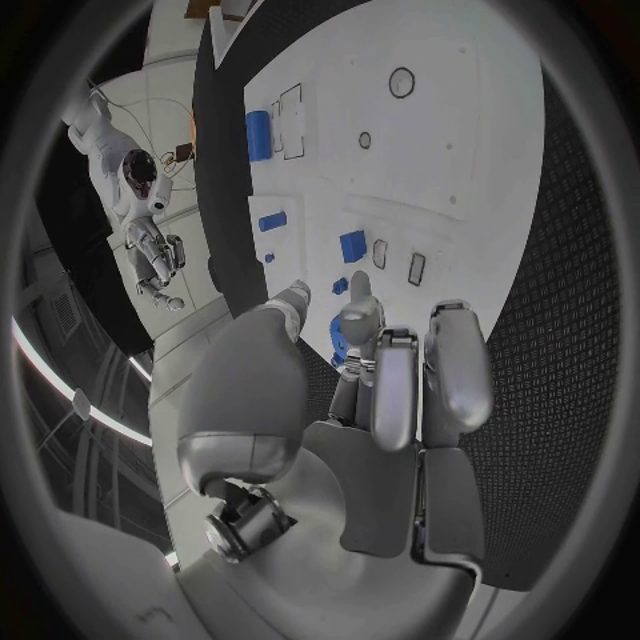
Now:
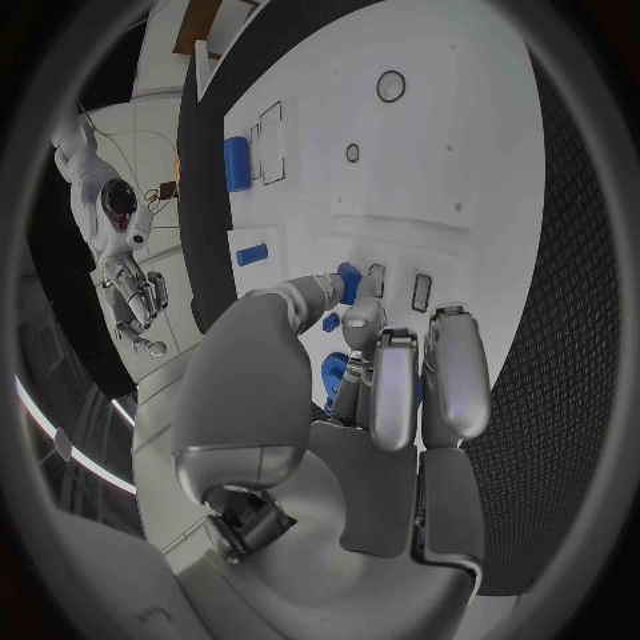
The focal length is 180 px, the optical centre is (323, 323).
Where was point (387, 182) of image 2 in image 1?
[393, 170]
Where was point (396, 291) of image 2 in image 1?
[395, 265]
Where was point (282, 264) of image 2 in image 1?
[299, 232]
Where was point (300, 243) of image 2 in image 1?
[316, 214]
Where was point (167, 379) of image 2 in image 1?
[183, 335]
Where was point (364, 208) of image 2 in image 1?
[372, 191]
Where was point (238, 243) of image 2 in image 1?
[258, 209]
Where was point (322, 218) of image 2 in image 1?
[336, 194]
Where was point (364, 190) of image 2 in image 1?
[373, 175]
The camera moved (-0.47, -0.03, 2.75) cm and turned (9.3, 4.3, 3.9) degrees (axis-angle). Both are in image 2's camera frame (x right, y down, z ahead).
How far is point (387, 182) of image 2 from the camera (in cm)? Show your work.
In image 1: (393, 170)
Lens distortion: too large to triangulate
Estimated depth ~ 10.4 cm
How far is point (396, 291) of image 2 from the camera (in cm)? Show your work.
In image 1: (395, 265)
Lens distortion: too large to triangulate
Estimated depth ~ 12.8 cm
